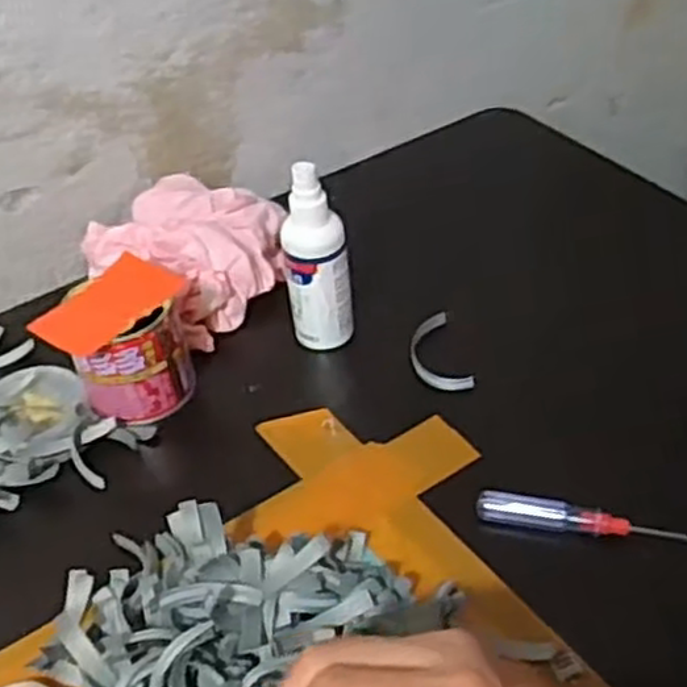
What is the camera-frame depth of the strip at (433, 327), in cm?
57.8
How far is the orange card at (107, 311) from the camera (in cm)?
51.7
